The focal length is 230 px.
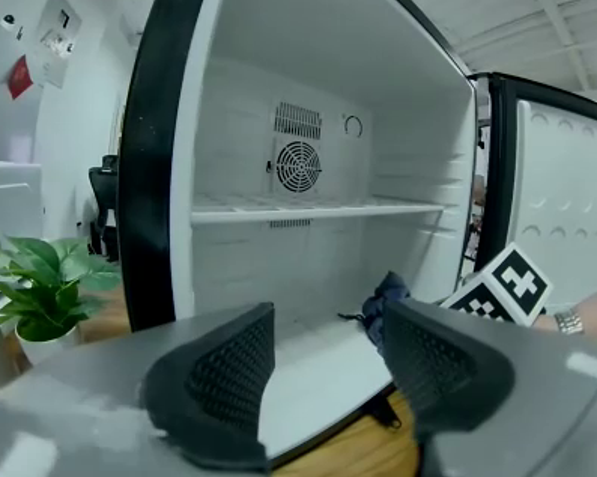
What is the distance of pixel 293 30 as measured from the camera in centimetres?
17.6

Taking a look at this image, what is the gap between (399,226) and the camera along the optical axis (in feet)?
1.30

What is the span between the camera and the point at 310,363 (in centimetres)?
29.7

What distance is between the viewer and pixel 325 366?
0.29 m

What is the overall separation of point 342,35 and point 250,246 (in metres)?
0.31

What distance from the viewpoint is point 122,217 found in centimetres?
8.3

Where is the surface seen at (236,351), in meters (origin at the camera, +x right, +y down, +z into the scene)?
(-0.022, 0.040, 0.078)

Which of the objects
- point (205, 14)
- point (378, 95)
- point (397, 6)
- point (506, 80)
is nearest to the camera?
point (205, 14)

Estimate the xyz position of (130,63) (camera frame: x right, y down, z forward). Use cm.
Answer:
(-255.0, -233.3, 230.1)

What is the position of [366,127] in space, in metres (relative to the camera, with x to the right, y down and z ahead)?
(0.136, -0.223, 0.406)

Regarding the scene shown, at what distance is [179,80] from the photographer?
0.08 metres

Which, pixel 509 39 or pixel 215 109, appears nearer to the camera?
pixel 215 109

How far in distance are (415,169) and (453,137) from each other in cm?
8.5

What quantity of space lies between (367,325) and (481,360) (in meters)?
0.33

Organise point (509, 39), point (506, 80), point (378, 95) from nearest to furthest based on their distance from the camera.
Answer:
1. point (506, 80)
2. point (378, 95)
3. point (509, 39)

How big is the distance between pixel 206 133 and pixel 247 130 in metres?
0.06

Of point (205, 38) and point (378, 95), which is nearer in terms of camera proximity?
point (205, 38)

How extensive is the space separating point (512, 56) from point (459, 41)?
0.80 meters

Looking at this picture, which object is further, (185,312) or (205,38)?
(185,312)

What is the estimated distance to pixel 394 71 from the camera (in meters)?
0.23

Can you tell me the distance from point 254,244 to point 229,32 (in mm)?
287

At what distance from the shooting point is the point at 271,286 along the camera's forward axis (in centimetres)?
38.8

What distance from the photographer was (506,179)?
0.24m
